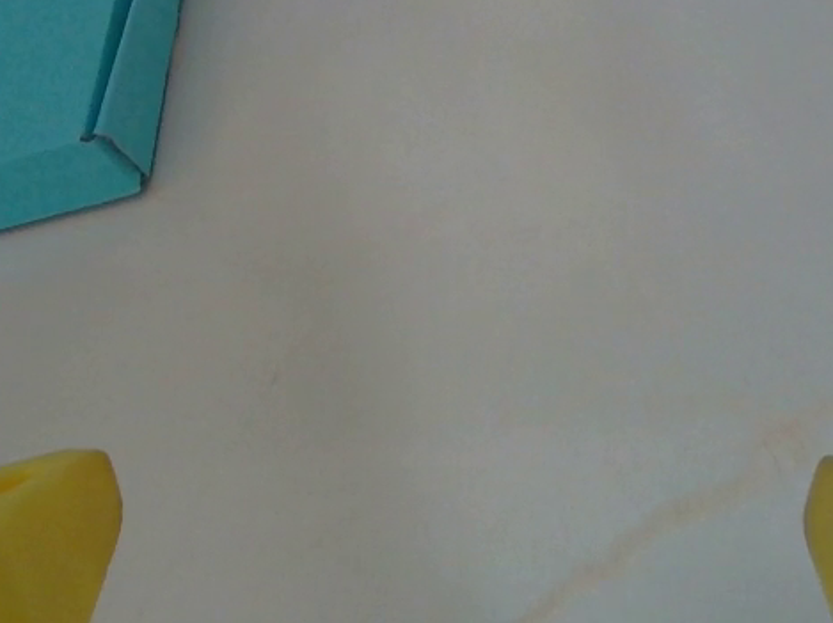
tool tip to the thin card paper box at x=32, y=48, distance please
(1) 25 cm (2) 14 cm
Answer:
1
